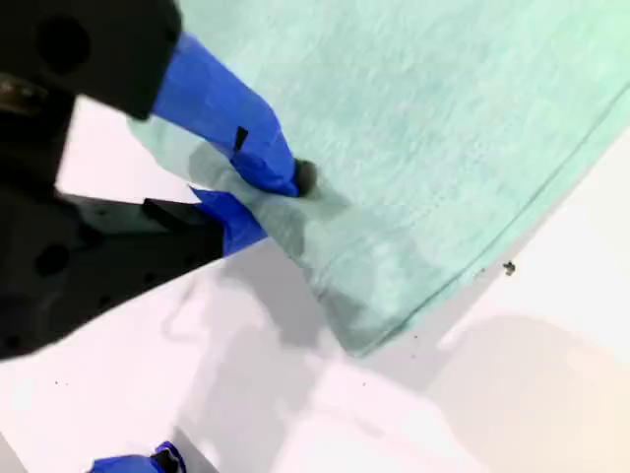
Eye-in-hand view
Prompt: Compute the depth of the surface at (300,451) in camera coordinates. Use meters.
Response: 0.167

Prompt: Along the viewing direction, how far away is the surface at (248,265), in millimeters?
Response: 189

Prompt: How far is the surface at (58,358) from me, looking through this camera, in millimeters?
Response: 261

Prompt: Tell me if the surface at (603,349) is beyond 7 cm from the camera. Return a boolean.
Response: true

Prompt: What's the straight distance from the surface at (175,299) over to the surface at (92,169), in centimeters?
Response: 10.4

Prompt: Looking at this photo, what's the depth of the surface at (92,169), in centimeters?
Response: 24.8

